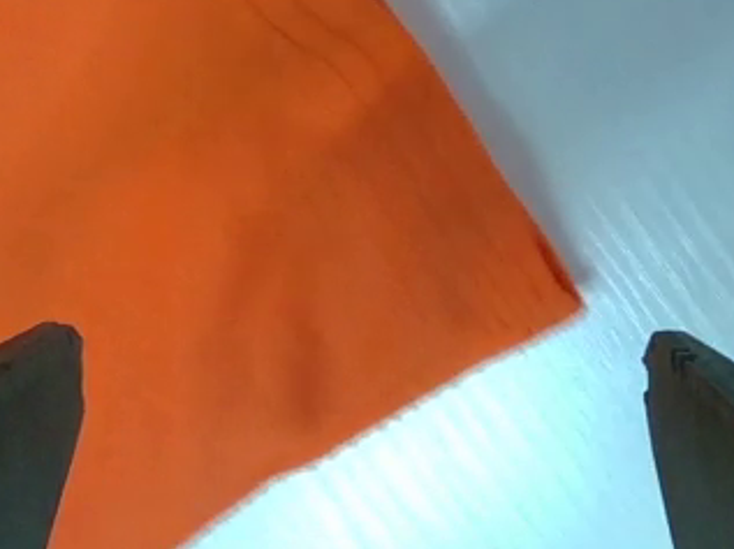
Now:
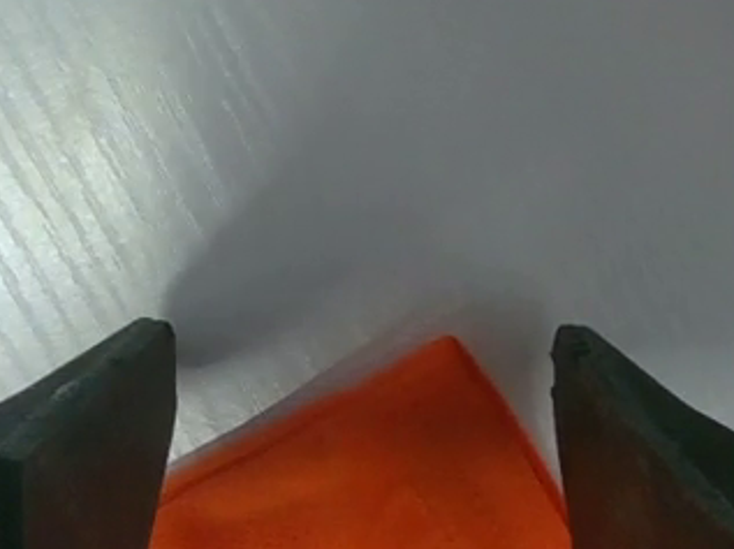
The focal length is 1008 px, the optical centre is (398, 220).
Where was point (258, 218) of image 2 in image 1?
out of view
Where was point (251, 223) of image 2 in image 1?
out of view
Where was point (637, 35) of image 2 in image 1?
out of view
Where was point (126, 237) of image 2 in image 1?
out of view
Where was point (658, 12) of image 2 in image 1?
out of view
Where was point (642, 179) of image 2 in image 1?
out of view
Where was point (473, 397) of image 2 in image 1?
out of view
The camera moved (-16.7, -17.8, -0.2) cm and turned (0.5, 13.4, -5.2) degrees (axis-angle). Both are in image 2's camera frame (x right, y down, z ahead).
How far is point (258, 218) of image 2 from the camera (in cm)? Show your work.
In image 1: out of view, so can't triangulate
Depth by eye: about 14.8 cm
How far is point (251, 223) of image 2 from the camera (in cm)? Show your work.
In image 1: out of view, so can't triangulate
Depth by eye: about 14.8 cm
